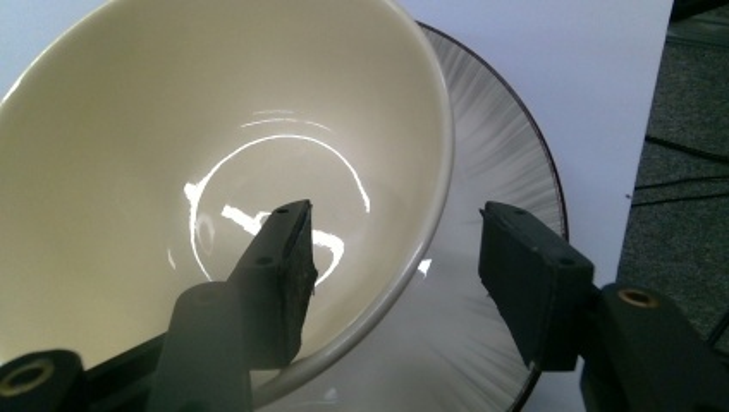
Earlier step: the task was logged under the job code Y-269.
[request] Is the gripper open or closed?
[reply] The gripper is open.
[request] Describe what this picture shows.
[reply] A robot gripper with two dark fingers is positioned at the rim of a shiny bowl, which is over a plate with a dark edge on a pale table.
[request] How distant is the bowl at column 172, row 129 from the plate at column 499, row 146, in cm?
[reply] 12.1 cm
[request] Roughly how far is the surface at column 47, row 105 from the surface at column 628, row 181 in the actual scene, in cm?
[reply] 20.6 cm
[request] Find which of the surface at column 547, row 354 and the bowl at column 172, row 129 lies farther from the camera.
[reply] the bowl at column 172, row 129
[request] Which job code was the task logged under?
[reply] Y-269
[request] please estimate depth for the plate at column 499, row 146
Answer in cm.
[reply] 13.7 cm
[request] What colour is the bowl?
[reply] The bowl is cream.
